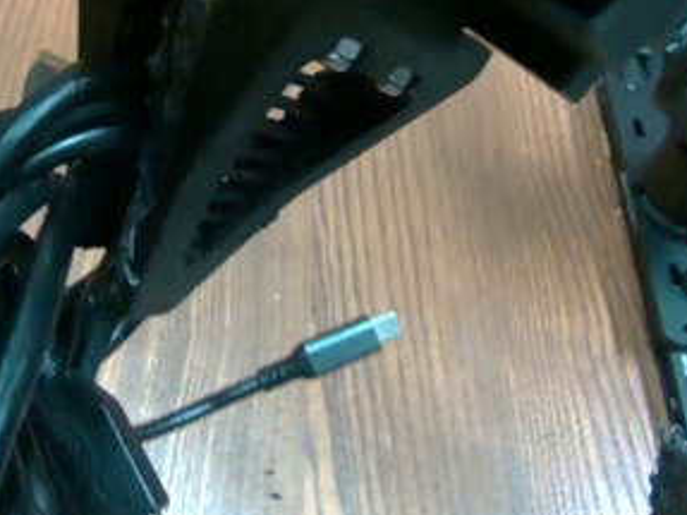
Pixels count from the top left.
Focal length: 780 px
> What is the distance between the camera and the point at (530, 195)? In cm, please. Number only.
53.3
> Work out how far the point at (523, 293) is from the camera's viewpoint. In cm, please. Number only.
49.7
> does the point at (676, 183) sit further than 100 cm away from the lens
True or false?
false
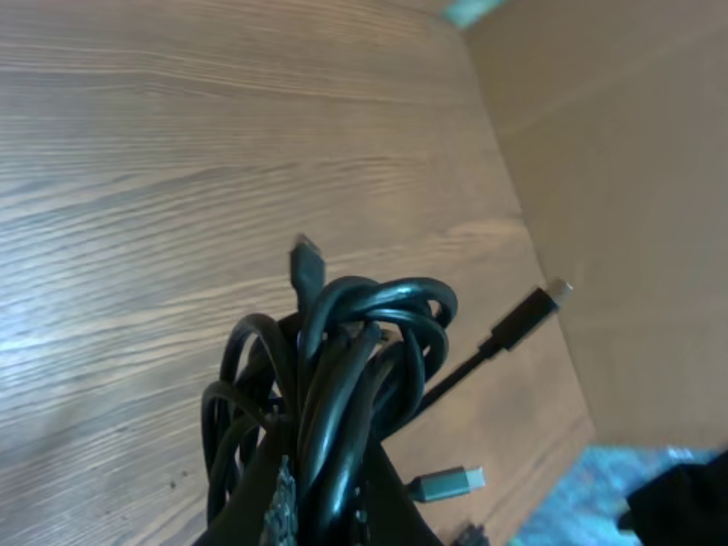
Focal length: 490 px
> What is the distance between the camera and the point at (207, 81)? In cm, please. Number only.
51.2
> Work out how far the point at (524, 513) is from the camera's viewpoint. In cm, please. Number only.
71.3
> does the point at (102, 387) sit further than 20 cm away from the lens
True or false?
true
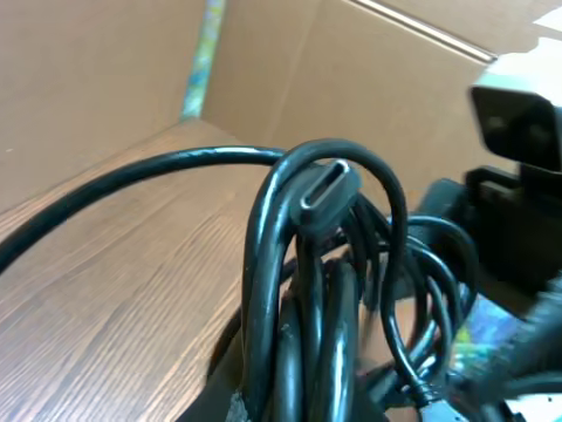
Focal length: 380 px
> What is the distance between the camera and the point at (472, 230)? In cm, please. Number only.
20.5
> Work out how far the point at (423, 94) is from the camera's viewpoint. In cm, please. Number only.
83.9
> does the point at (220, 387) sit further than 10 cm away from the lens
True or false?
false
